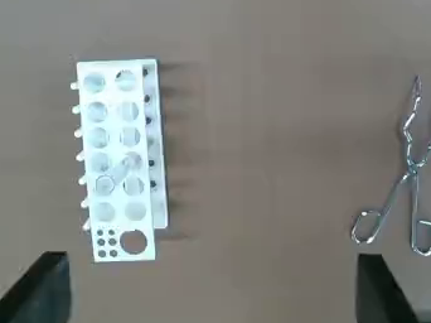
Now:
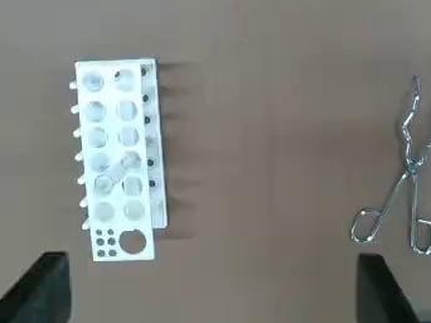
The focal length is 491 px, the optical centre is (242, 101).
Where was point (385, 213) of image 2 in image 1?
[385, 214]
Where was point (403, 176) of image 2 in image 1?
[404, 177]
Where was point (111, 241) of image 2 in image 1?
[112, 242]
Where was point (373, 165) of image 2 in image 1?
[374, 166]
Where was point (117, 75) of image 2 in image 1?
[119, 75]
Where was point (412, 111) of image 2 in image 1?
[413, 112]
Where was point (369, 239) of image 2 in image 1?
[370, 239]
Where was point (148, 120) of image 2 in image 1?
[149, 120]
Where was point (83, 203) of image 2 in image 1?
[84, 204]
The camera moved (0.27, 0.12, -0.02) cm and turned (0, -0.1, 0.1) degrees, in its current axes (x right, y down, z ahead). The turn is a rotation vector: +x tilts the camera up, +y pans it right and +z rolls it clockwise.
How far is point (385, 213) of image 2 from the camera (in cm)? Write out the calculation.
In image 1: (385, 214)
Lens distortion: small
Corrected for the turn = (385, 214) rotated by (0, 0.1, -0.1) degrees = (386, 214)
Parallax in x = 386 − 385 = 1 px, too small to triangulate
Depth by eye ≈ 64.1 cm
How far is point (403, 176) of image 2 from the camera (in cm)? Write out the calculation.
In image 1: (404, 177)
Lens distortion: small
Corrected for the turn = (404, 177) rotated by (0, 0.1, -0.1) degrees = (405, 177)
Parallax in x = 405 − 403 = 2 px, too small to triangulate
Depth by eye ≈ 63.1 cm
